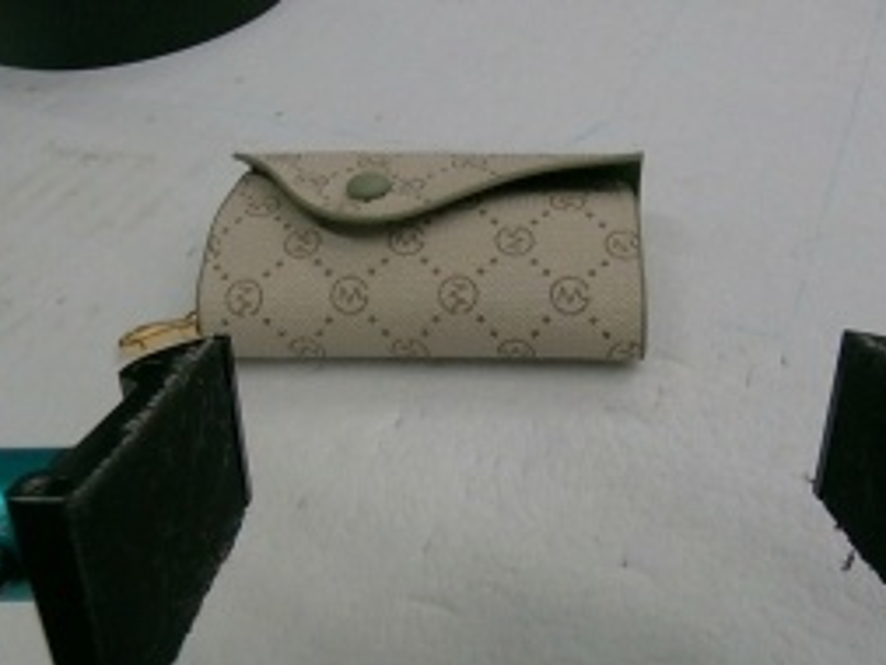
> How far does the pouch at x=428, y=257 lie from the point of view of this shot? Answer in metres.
~0.167 m.
